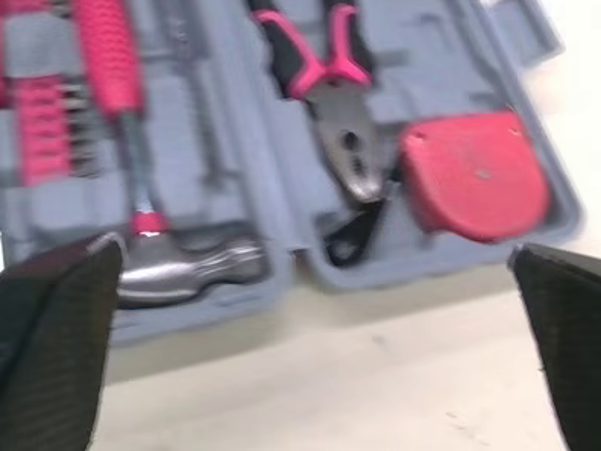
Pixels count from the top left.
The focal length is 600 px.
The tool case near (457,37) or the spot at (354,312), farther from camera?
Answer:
the tool case near (457,37)
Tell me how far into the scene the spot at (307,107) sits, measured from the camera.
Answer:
approximately 0.245 m
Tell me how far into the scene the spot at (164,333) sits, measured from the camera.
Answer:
approximately 0.196 m
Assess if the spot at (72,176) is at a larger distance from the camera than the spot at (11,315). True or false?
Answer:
true
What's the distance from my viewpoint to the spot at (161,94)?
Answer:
approximately 0.232 m
